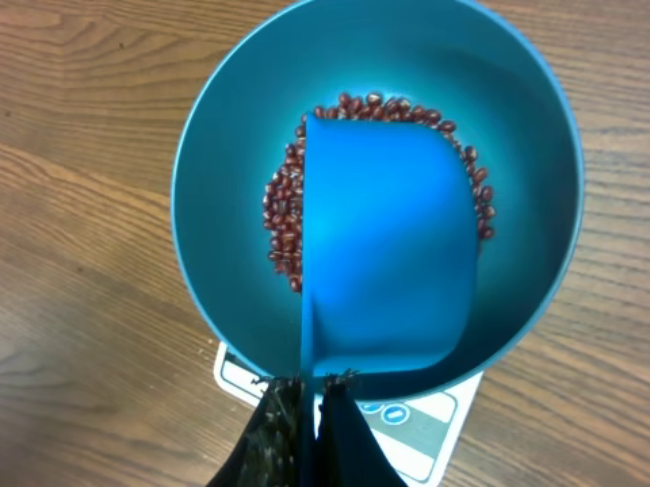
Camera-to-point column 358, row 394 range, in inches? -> Roughly 7 inches.
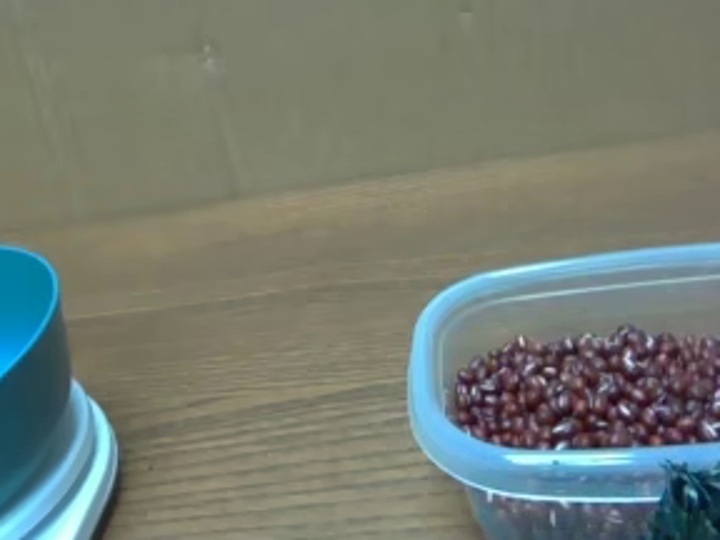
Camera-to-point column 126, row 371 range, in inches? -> Roughly 18 inches.
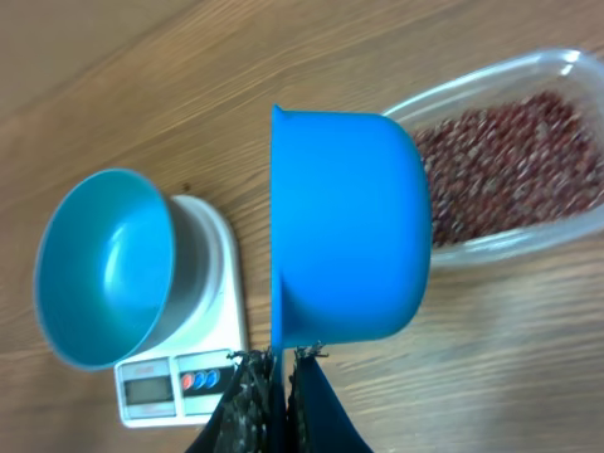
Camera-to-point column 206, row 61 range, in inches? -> Roughly 19 inches.
